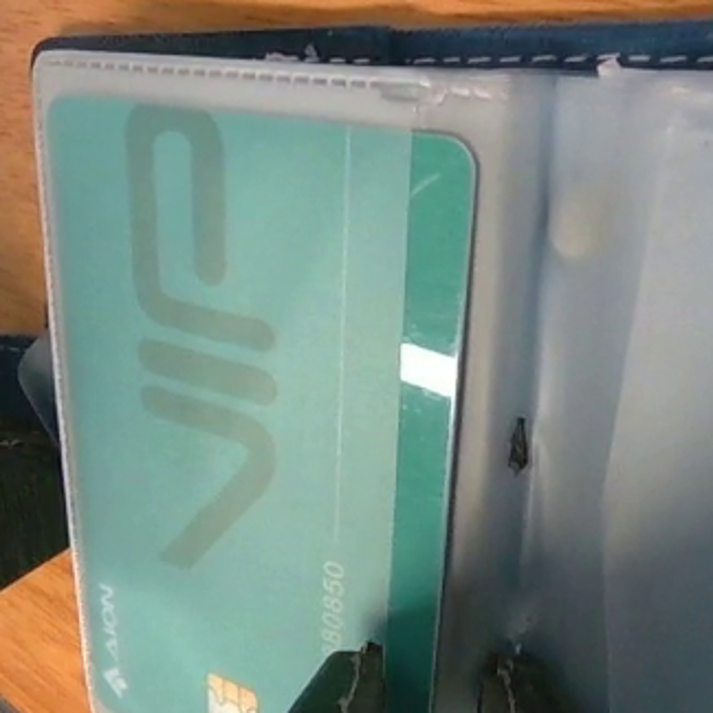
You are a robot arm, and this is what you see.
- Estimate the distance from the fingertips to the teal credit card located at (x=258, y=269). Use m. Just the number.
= 0.050
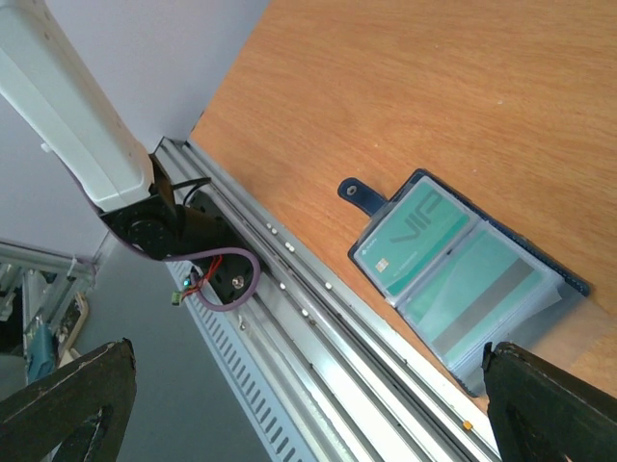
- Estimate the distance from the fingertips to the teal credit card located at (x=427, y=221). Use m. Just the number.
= 0.232
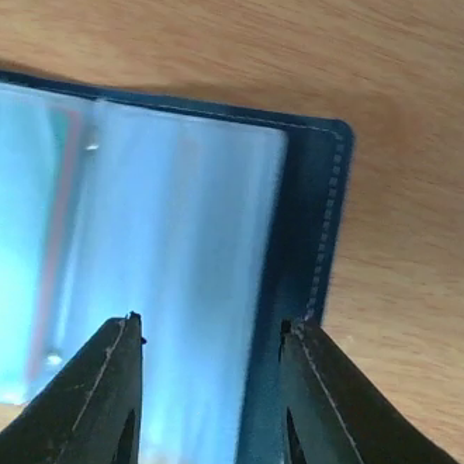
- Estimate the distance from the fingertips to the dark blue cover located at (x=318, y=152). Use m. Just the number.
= 0.094
